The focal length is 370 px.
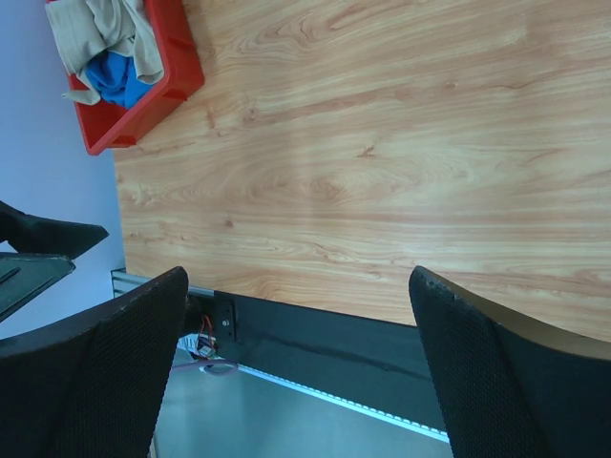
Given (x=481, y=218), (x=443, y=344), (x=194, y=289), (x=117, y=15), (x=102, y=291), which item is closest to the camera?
(x=443, y=344)

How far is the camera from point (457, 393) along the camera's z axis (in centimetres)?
10.7

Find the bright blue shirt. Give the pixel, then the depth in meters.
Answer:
(119,78), 0.614 meters

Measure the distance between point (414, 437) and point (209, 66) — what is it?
0.591 metres

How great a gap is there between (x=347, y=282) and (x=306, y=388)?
17.9 cm

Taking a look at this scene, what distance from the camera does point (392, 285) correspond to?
1.433 feet

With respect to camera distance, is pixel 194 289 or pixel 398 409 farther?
pixel 194 289

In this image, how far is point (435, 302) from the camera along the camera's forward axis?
0.410ft

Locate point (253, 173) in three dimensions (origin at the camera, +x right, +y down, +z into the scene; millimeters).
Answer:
(-70, -80, 547)

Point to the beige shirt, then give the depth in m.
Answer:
(106, 29), 0.546 m

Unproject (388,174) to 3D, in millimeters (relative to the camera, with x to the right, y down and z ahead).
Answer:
(99, -61, 422)

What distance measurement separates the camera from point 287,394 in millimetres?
554

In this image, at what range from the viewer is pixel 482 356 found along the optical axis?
9.2 centimetres

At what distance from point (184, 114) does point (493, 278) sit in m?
0.527

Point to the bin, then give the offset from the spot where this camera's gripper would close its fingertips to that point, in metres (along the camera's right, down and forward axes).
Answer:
(163, 95), offset (-0.206, -0.218, 0.404)

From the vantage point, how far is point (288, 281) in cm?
53.4

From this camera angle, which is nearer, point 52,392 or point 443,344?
point 52,392

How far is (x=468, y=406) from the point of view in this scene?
100 mm

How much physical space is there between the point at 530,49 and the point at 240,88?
1.206ft

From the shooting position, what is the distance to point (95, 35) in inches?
21.53
